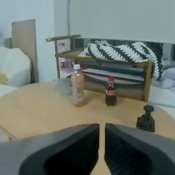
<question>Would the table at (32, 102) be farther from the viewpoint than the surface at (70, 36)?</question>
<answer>No</answer>
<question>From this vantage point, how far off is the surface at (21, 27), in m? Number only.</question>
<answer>1.508</answer>
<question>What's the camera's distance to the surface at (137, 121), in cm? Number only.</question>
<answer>44.1</answer>
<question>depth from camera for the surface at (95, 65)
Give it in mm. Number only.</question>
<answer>1369</answer>
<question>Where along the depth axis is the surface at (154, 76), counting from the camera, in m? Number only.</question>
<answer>0.666</answer>
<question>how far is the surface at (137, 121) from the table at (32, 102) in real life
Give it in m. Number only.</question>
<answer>0.571</answer>
